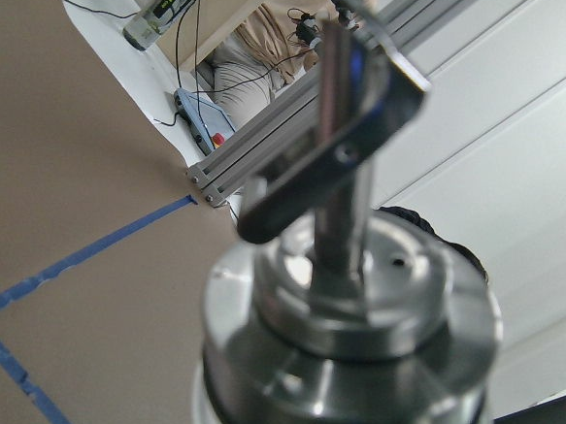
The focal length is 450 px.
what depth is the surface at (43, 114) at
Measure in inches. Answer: 18.0 in from the camera.
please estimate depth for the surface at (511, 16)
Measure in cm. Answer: It's 224.9 cm away.
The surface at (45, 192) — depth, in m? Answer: Depth: 0.391 m.
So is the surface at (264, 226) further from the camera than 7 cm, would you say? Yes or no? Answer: Yes.
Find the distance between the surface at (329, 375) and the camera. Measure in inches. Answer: Maybe 4.8 in.
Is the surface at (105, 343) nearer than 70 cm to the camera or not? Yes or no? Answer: Yes.
